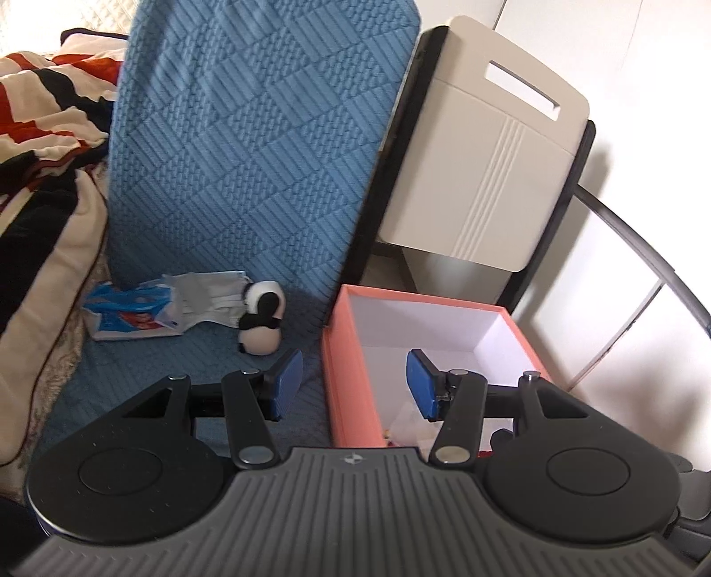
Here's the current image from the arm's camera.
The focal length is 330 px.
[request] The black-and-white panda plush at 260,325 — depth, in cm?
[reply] approx. 43.5 cm
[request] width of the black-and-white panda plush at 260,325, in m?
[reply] approx. 0.053 m
